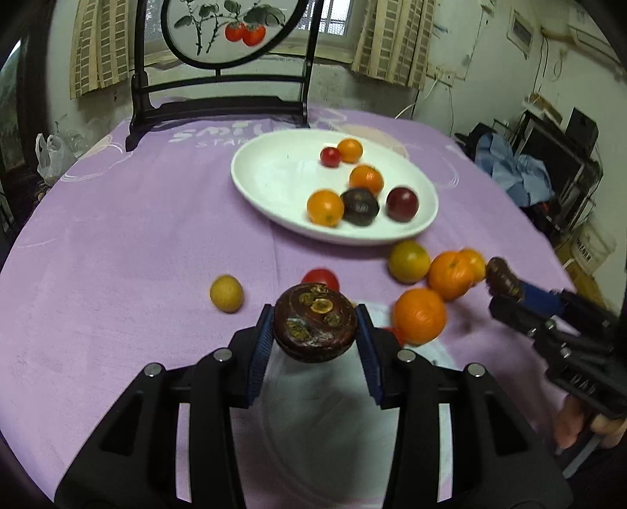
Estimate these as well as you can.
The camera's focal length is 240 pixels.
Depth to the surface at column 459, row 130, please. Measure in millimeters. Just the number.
1100
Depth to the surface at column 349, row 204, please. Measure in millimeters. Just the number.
236
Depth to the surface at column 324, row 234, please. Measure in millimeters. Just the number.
195
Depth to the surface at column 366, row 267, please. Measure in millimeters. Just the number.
219
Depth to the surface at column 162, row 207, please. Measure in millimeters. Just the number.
228
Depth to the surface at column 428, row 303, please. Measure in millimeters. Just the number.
160
